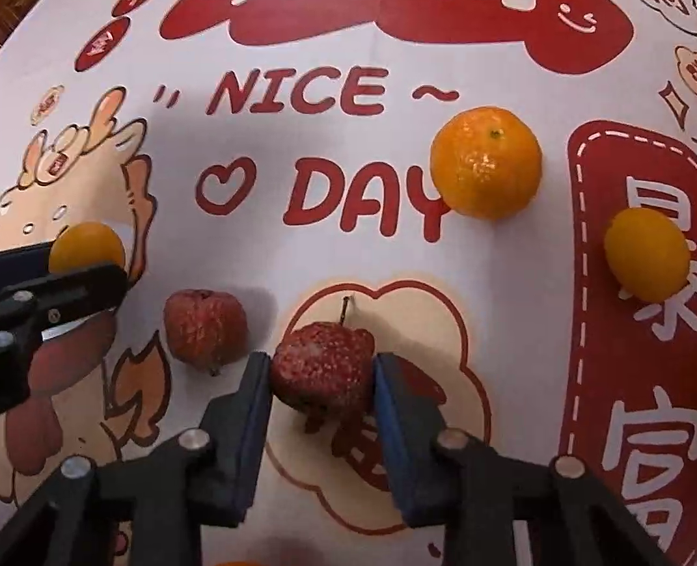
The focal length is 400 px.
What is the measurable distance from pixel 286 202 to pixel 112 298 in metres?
0.080

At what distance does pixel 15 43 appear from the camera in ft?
0.983

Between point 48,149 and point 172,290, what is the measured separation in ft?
0.553

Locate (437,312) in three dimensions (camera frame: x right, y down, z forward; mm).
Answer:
(31, 11, 137)

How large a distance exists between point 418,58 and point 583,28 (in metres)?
0.106

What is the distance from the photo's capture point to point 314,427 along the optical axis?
133mm

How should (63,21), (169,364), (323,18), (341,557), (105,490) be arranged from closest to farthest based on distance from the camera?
(105,490)
(341,557)
(169,364)
(323,18)
(63,21)

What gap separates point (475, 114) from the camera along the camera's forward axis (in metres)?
0.121

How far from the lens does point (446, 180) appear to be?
0.128m

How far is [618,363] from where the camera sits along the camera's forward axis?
120 mm

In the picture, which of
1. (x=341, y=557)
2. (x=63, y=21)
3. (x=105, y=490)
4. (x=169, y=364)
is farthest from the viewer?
(x=63, y=21)

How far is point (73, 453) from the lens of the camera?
143 mm

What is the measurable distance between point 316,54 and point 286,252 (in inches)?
4.35

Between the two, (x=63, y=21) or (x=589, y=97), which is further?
(x=63, y=21)

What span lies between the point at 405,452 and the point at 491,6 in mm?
226

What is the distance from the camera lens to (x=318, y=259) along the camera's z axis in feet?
0.490

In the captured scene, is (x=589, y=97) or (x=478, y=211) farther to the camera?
(x=589, y=97)

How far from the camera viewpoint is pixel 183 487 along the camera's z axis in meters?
0.065

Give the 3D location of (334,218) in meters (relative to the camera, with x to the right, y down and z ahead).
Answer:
(-0.005, -0.025, 0.153)

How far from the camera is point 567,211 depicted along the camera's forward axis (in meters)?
0.139

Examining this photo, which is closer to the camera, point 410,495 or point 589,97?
point 410,495

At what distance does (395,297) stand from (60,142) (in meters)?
0.238

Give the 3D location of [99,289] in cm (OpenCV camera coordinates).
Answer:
(-9.2, 0.3, 12.7)
